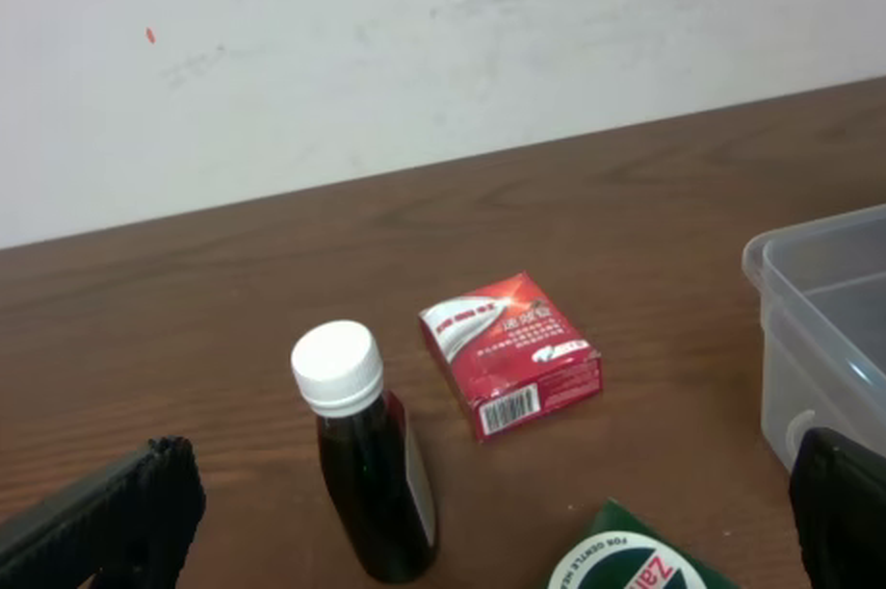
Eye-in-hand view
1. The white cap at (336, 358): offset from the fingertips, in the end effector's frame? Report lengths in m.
Measured from the fingertips in the tool frame, the white cap at (336, 358) lies 0.050 m left, 0.061 m down and 0.109 m forward.
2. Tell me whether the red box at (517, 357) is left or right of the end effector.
Confirmed: right.
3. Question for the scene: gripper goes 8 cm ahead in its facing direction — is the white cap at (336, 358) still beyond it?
yes
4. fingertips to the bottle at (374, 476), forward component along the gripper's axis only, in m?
About 0.099 m.
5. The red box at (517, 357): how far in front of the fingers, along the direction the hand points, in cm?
Still 18.9 cm.
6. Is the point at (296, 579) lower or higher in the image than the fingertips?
The point at (296, 579) is lower in the image.
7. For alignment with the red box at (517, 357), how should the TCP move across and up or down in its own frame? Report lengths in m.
To line the gripper up with the red box at (517, 357) in its own frame, it should move 0.019 m right and 0.119 m down.
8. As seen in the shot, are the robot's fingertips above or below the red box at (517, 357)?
The robot's fingertips appear below the red box at (517, 357) in the shot.
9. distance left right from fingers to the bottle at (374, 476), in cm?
It comes to 3.9 cm left.
